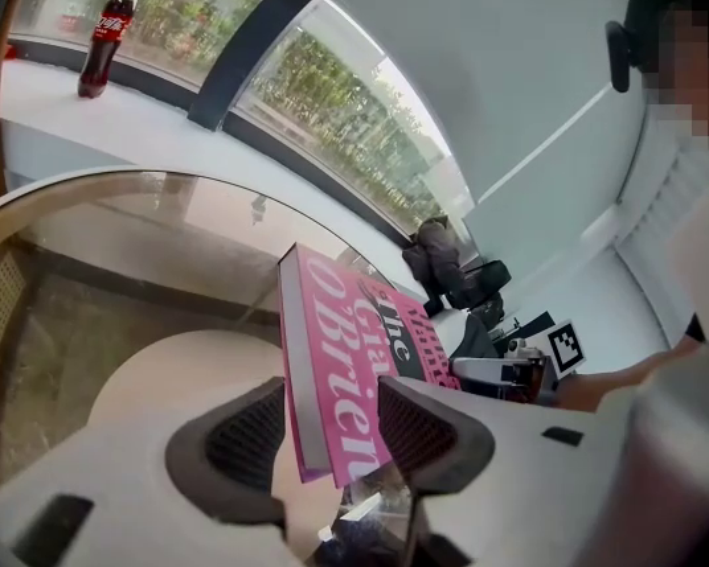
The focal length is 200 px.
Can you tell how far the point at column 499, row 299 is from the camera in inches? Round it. 67
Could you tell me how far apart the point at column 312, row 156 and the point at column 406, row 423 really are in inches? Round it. 27
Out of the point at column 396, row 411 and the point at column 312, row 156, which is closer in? point at column 396, row 411
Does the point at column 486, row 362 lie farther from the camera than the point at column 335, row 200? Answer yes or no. no
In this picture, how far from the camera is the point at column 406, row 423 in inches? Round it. 3
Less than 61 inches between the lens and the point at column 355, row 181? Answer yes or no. yes
